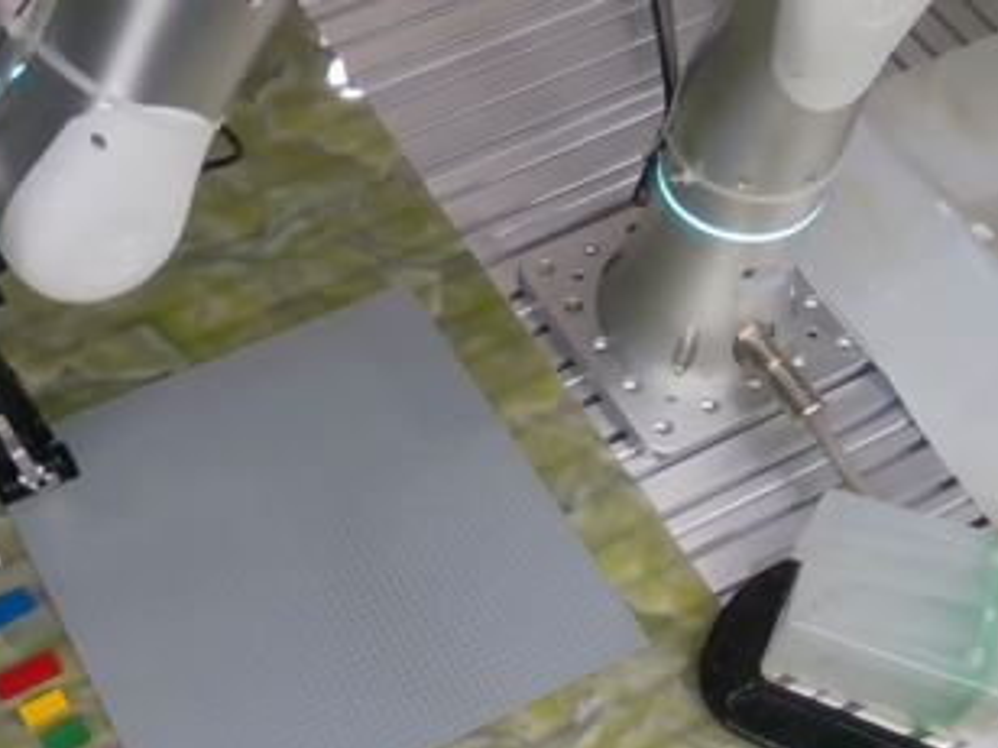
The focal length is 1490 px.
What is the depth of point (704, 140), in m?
1.027
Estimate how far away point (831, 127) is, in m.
0.996
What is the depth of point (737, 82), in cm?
97.6
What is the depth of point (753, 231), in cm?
107.4
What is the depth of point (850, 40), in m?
0.916
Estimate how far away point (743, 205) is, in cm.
105.2
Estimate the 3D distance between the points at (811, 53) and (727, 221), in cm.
16.7
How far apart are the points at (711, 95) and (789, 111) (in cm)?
5.7
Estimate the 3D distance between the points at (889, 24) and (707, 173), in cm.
16.1
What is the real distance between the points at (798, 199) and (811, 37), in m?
0.165
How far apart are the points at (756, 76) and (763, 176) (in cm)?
8.3
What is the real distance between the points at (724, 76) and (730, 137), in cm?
4.3
